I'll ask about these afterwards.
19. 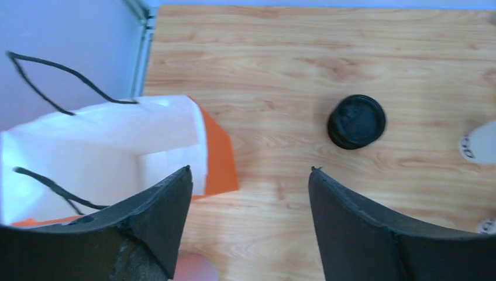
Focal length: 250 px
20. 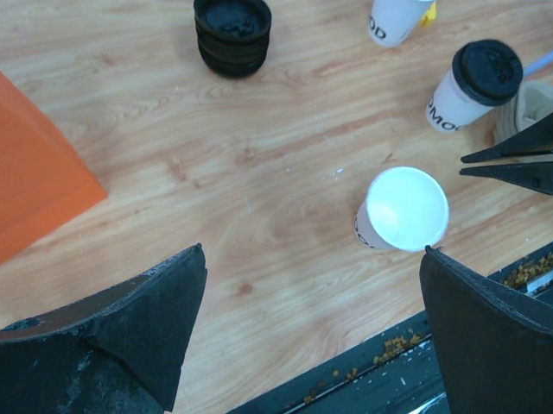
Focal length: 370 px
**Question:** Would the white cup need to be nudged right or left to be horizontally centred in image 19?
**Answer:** left

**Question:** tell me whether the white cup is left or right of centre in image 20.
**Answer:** right

